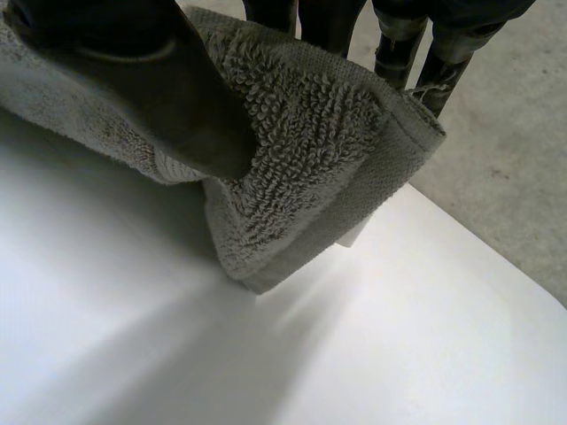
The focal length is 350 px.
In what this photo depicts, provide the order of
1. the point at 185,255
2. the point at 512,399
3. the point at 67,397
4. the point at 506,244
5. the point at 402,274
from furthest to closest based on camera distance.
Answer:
the point at 506,244 > the point at 402,274 > the point at 512,399 > the point at 185,255 > the point at 67,397

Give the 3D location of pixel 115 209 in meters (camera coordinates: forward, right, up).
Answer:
(0.248, -0.118, 0.000)

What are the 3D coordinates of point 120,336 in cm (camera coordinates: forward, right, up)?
(18.4, -8.5, -6.7)

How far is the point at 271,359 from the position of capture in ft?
0.72

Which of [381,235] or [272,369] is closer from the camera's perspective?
[272,369]

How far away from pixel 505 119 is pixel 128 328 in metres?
0.62

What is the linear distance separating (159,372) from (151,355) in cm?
1.0

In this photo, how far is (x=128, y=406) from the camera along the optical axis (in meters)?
0.16

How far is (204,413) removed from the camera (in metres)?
0.17

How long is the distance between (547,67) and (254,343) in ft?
1.95

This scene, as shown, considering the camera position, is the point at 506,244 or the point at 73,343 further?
the point at 506,244

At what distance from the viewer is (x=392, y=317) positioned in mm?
313

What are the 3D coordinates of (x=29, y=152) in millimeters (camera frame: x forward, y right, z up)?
(250, -181, 41)

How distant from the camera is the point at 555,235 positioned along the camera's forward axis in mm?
570

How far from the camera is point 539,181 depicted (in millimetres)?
563

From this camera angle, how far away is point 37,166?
0.798 ft

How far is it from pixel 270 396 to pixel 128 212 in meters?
0.16

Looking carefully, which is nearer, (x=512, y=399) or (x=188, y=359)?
(x=188, y=359)

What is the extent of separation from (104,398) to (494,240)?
654mm

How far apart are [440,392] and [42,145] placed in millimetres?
360

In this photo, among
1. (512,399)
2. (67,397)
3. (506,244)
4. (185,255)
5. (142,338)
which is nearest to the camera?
(67,397)

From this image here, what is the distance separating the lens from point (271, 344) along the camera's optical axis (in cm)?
22.7

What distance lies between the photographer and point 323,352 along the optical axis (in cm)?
24.4
